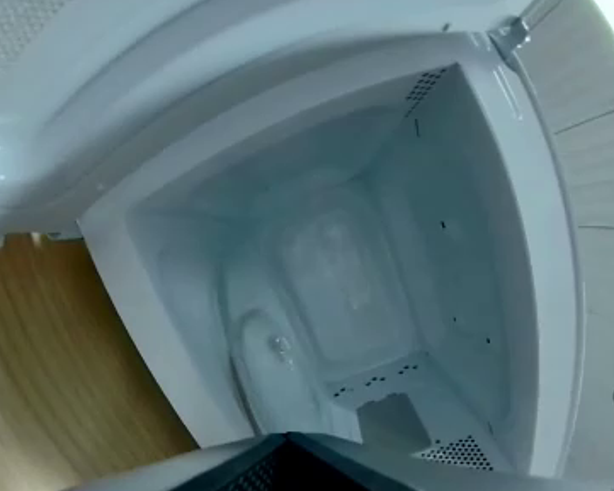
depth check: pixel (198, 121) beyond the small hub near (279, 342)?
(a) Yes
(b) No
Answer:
b
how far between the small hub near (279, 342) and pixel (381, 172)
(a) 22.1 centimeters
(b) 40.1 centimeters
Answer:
a
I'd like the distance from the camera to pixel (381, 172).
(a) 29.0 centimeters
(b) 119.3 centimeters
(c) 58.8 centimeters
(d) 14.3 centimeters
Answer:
a
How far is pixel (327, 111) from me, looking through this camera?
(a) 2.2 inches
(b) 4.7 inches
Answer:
b
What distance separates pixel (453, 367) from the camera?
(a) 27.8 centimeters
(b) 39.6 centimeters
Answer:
a
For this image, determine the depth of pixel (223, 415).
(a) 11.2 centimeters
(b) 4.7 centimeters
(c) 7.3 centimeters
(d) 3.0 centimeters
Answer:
a
